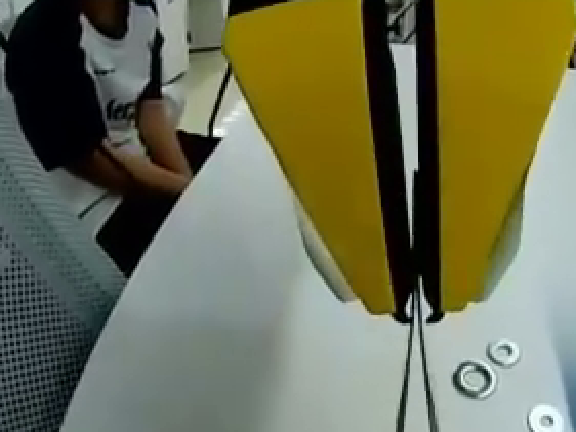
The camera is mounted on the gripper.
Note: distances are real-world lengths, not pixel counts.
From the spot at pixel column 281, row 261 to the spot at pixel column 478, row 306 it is 11.2 centimeters.
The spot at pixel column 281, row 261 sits 24.7 centimeters from the camera.
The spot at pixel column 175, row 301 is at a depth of 23.0 centimeters.
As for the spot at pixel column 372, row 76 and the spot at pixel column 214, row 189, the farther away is the spot at pixel column 214, row 189.
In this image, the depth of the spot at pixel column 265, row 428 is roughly 16.2 centimeters.
